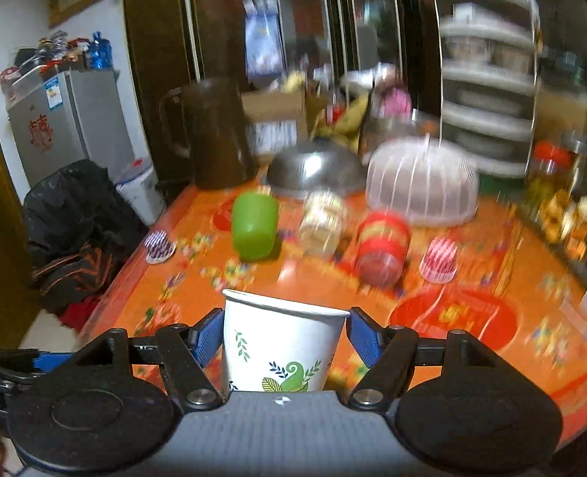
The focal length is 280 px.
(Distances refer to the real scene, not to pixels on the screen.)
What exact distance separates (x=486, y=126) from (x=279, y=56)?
0.817m

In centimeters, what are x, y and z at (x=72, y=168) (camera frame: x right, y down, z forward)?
(-89.1, -29.1, 86.5)

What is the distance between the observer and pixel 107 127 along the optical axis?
1.264 meters

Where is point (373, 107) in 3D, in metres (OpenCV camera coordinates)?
(0.209, -0.343, 0.662)

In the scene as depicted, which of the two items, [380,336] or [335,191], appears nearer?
[380,336]

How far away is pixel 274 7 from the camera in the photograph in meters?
0.846

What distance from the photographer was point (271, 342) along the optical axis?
105mm

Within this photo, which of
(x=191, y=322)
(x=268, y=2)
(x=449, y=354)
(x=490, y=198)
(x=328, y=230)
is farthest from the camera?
(x=268, y=2)

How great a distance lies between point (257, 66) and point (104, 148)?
0.943 meters

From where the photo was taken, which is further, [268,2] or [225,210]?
[268,2]

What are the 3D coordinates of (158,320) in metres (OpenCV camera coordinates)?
(-0.162, 0.097, 0.302)

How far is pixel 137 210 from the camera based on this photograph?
45.62 inches

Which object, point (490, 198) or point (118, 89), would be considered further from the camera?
point (118, 89)

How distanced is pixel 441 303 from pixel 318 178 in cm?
34.0

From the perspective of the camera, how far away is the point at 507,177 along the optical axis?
45.6 centimetres

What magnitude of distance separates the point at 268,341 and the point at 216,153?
0.552 meters

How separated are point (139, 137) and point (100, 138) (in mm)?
367

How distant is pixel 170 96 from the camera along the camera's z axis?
0.522 meters

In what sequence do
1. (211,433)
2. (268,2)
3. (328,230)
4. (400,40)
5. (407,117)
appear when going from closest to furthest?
(211,433) < (328,230) < (407,117) < (268,2) < (400,40)

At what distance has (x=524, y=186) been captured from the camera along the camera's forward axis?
1.430ft

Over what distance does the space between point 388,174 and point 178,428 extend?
451 millimetres

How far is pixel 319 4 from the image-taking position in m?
0.863

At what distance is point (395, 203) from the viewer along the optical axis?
0.432 metres
